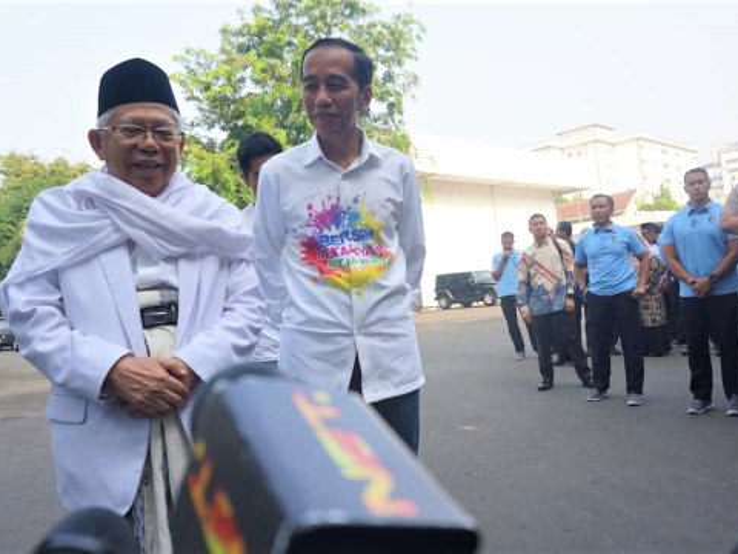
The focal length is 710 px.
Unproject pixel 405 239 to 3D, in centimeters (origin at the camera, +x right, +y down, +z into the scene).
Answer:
(13, -14, 257)

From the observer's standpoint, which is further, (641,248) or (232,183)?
(232,183)

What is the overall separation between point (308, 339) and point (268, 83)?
62.5ft

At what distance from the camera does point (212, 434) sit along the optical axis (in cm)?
72

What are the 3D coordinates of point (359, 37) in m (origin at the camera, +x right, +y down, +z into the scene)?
(-0.29, -7.10, 21.16)

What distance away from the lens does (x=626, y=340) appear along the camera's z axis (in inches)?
243

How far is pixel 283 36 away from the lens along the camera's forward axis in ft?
66.9

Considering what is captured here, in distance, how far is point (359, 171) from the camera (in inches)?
94.4

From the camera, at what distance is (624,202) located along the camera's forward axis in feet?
237

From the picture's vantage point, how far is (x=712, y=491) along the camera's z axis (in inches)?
149

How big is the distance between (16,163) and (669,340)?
38075 mm

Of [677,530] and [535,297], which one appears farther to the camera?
[535,297]

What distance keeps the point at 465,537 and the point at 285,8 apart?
21.9 m

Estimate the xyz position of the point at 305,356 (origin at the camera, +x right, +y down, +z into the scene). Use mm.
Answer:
(-205, 255, 2302)

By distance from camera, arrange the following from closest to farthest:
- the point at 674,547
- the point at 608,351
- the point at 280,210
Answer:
the point at 280,210 → the point at 674,547 → the point at 608,351

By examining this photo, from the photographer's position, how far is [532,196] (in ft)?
132

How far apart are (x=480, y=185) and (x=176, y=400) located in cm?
3593

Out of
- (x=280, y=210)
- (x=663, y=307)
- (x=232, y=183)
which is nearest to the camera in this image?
(x=280, y=210)

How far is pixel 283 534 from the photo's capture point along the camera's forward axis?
1.72 ft

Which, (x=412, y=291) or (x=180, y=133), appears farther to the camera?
(x=412, y=291)

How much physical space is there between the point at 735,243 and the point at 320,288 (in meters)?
4.25

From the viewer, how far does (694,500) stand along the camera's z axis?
3659 millimetres

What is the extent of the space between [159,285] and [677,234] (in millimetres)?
4944
